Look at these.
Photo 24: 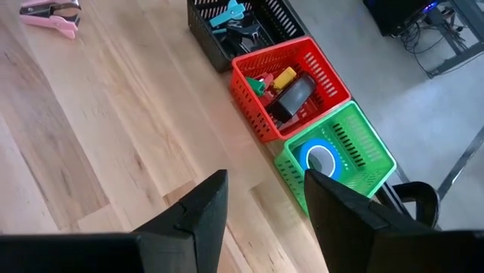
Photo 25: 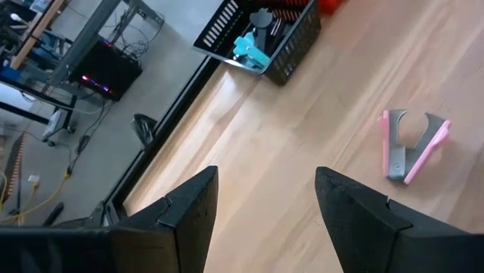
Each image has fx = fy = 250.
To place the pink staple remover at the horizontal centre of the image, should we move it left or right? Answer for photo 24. right
